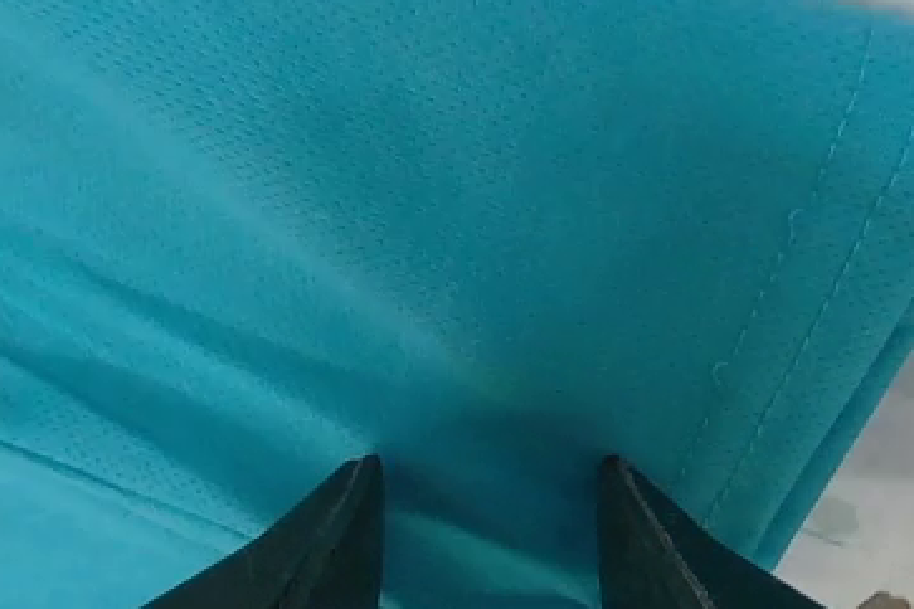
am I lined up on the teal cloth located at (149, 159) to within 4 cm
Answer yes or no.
no
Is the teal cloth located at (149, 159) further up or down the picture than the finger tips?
up
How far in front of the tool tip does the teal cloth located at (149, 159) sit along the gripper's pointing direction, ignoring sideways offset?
3.0 cm
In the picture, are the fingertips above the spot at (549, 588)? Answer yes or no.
yes
